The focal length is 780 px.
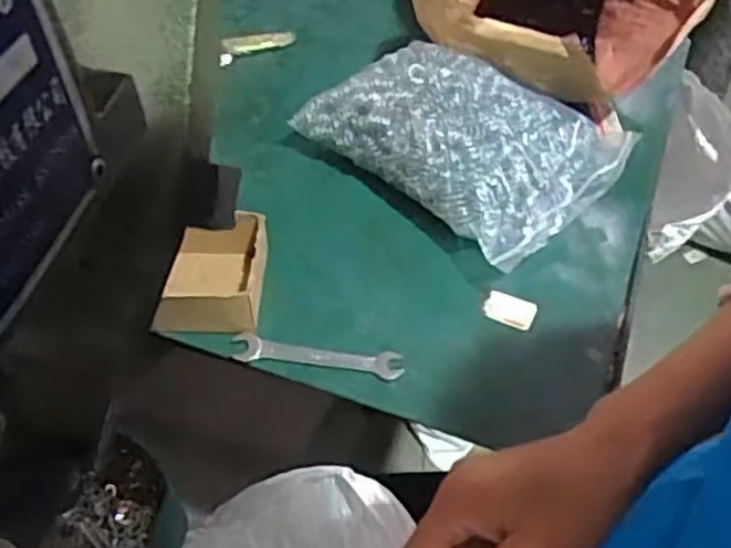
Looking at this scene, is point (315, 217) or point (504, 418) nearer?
point (504, 418)

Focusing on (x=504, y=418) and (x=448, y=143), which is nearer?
(x=504, y=418)

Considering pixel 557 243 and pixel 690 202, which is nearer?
pixel 557 243

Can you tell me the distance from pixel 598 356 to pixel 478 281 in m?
0.117

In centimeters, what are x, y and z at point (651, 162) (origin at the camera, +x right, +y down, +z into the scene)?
(29.4, -11.4, 80.8)

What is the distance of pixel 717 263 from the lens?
183.3 centimetres

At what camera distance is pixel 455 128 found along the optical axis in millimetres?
686

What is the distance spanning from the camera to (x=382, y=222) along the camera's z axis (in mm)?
724

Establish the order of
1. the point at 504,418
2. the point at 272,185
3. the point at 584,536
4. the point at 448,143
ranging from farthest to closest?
the point at 272,185, the point at 448,143, the point at 504,418, the point at 584,536

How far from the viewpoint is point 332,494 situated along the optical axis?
1.709 feet

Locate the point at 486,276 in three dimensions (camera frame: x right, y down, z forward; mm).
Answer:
(105, 2, 681)

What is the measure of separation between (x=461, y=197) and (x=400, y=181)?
6.4 cm

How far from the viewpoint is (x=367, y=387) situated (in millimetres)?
614

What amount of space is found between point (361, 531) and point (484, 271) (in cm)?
26.1

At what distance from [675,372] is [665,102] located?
1.863 feet

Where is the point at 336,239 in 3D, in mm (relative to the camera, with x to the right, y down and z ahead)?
(-26, -32, 714)

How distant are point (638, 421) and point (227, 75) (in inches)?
23.66

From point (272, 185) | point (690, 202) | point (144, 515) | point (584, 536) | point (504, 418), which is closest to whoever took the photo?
point (584, 536)

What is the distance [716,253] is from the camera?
181.3cm

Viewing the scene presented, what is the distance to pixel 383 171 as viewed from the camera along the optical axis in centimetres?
72.7

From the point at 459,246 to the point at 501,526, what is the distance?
0.375 metres

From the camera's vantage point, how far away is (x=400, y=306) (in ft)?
2.185

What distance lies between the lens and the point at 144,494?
479mm
